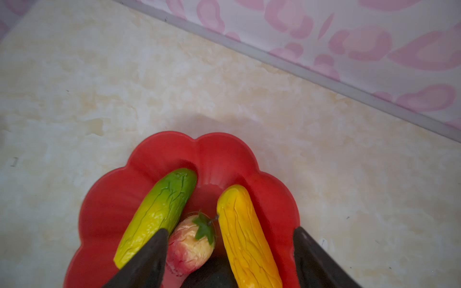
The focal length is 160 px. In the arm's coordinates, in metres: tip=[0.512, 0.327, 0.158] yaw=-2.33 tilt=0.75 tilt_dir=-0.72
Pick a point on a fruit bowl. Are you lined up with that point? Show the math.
Fruit bowl: pixel (221, 159)
Going straight down, the gripper lands at: (229, 216)
Error right in the picture: about -0.010 m
Error up in the picture: about 0.063 m
Picture right, in the arm's axes = (cos(yaw), sin(yaw)) = (cos(-2.33), sin(-2.33)) = (-0.688, -0.725)
Picture up, in the arm's axes = (-sin(yaw), cos(yaw)) = (0.725, -0.688)
Move = error right * picture right + error up * picture up = -0.010 * (-0.688, -0.725) + 0.063 * (0.725, -0.688) = (0.053, -0.036) m
Goal = tip + move = (0.512, 0.327) + (0.053, -0.036) = (0.565, 0.291) m
Length of the move = sqrt(0.053^2 + (-0.036)^2) = 0.064 m
Lined up (within 0.02 m)? 0.064 >= 0.02, so no
